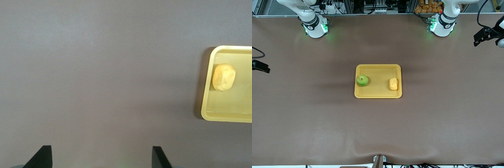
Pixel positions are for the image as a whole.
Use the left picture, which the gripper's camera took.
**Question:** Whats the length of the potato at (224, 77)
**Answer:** 9.0cm

